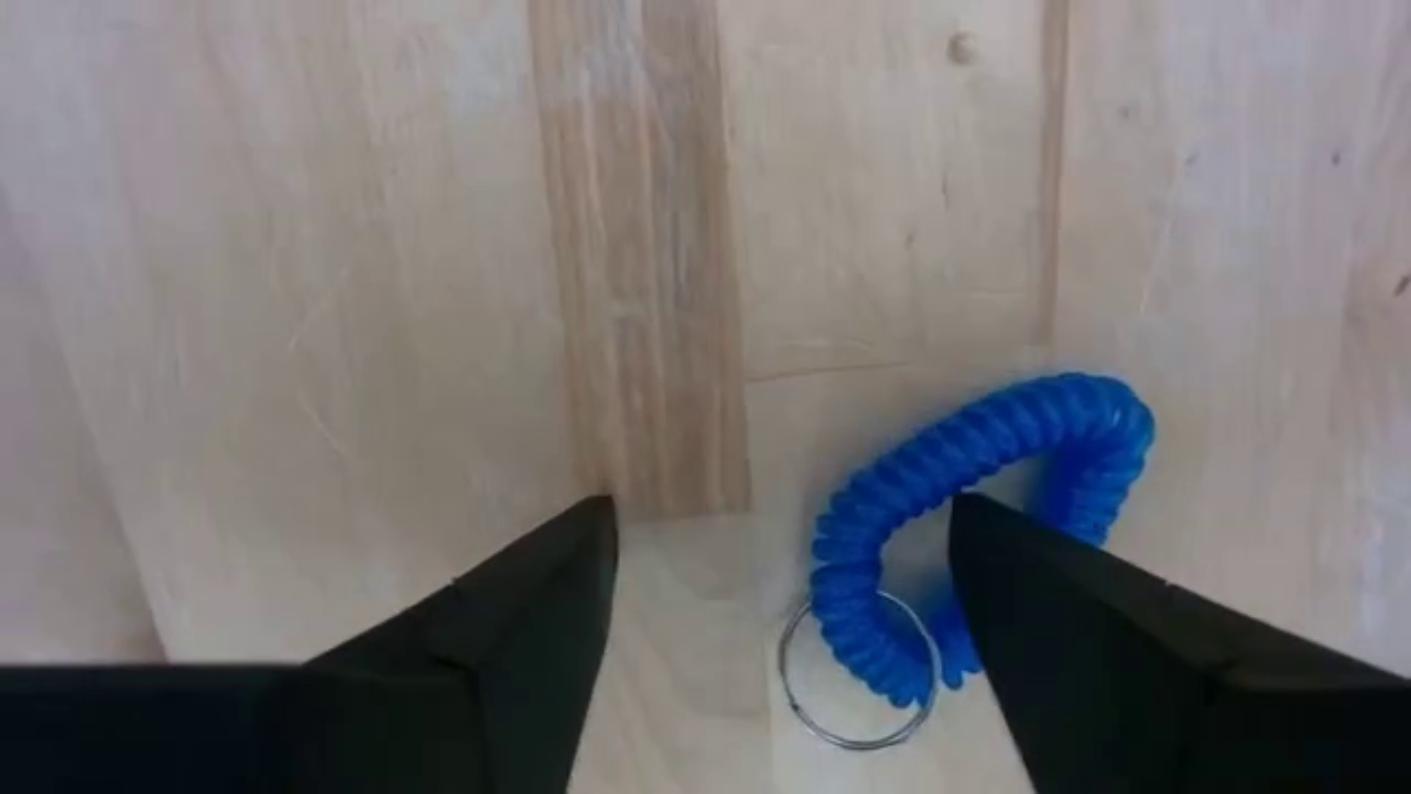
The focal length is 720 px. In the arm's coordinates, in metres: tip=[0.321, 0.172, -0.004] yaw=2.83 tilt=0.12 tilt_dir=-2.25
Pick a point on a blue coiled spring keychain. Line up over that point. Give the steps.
Blue coiled spring keychain: pixel (951, 455)
Going straight down, the gripper lands at: (777, 522)
Offset right in the picture ≈ 0.022 m
Offset up in the picture ≈ 0.013 m
Picture right, in the arm's axes = (cos(yaw), sin(yaw)) = (cos(2.83), sin(2.83)) = (-0.952, 0.307)
Picture up, in the arm's axes = (-sin(yaw), cos(yaw)) = (-0.307, -0.952)
Move = offset right · picture right + offset up · picture up = 0.022 · (-0.952, 0.307) + 0.013 · (-0.307, -0.952) = (-0.025, -0.006) m
New position = tip + move = (0.321, 0.172) + (-0.025, -0.006) = (0.296, 0.166) m
Length of the move = √((-0.025)² + (-0.006)²) = 0.026 m
Lined up to begin with (within 0.02 m)? 0.026 ≥ 0.02, so no
